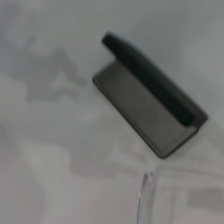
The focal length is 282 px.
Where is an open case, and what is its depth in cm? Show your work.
Position in the image: (148, 112)
Endpoints: (121, 114), (162, 72)
Apparent size = sqrt((162 - 121)^2 + (114 - 72)^2) = 59 px
Physical size ≈ 8.7 cm
Depth = focal length * physical size / apparent size = 282 * 8.7 / 59 = 41.6 cm
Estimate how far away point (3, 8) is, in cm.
56.3
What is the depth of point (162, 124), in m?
0.390
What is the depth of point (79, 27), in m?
0.499
